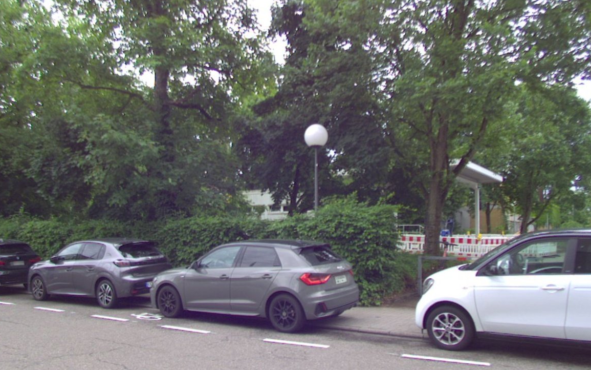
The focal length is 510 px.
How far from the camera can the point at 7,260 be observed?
12.9 m

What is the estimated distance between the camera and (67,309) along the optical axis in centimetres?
1013

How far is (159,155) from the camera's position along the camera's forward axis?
13.7m

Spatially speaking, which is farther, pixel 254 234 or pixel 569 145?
pixel 569 145

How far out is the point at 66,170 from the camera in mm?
16009

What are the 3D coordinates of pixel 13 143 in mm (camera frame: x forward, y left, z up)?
(21403, 12301, 1776)

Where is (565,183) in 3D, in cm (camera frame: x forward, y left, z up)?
(4214, -2088, 3)

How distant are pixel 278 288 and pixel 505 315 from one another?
320 cm

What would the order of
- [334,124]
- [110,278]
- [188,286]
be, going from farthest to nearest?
1. [334,124]
2. [110,278]
3. [188,286]

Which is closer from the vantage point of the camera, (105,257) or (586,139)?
(105,257)

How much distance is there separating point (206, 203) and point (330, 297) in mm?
7101

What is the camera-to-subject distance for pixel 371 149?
13.4 metres

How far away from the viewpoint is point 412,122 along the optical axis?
16.3 meters

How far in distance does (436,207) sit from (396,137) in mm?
2134

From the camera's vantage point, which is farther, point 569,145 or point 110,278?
point 569,145

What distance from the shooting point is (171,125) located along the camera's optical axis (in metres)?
16.9

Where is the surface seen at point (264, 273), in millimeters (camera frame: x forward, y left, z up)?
(8016, 499, -1367)

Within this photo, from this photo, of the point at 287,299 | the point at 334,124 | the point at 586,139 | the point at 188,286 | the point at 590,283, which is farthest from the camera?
the point at 586,139

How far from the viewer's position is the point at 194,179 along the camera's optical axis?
1585 centimetres

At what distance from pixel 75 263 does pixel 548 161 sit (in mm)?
40955

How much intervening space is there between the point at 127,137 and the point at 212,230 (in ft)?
10.9

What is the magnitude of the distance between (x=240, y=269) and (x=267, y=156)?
27.2 ft

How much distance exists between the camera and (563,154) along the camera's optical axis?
4041 cm
